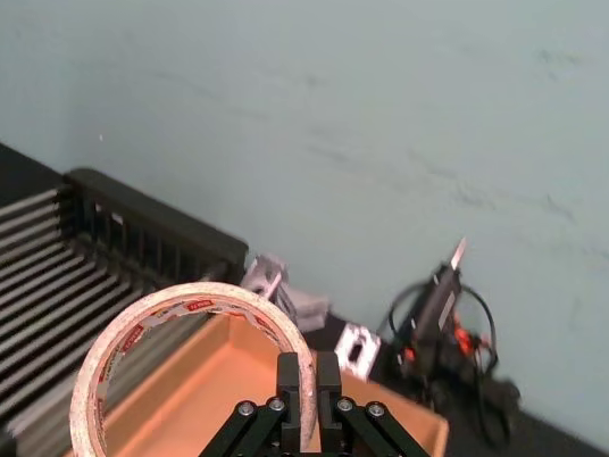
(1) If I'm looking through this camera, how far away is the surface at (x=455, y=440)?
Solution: Close to 377 millimeters.
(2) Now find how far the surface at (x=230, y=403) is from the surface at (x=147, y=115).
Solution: About 332 millimeters apart.
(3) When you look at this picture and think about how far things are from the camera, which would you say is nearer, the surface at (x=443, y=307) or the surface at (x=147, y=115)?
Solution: the surface at (x=443, y=307)
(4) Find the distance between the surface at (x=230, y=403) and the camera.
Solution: I'd estimate 361 millimeters.
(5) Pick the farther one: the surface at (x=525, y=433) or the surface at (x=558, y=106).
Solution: The surface at (x=525, y=433) is the more distant one.
